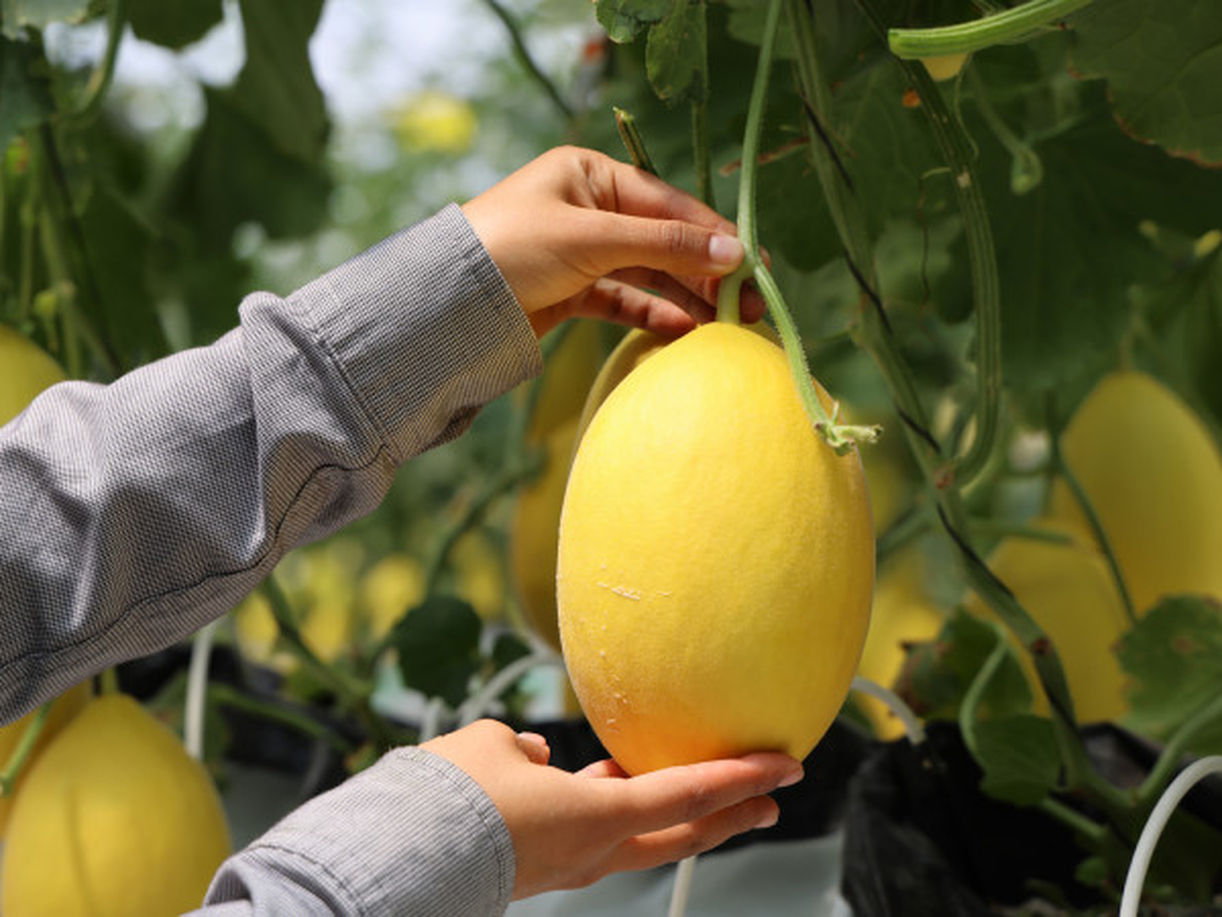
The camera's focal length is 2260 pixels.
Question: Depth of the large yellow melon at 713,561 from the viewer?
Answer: 967 mm

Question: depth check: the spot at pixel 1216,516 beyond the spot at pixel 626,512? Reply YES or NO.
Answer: YES

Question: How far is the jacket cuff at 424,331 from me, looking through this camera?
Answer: 1073 mm

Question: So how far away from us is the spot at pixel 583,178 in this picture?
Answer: 1074 mm

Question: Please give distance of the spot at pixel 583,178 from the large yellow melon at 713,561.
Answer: 213 mm

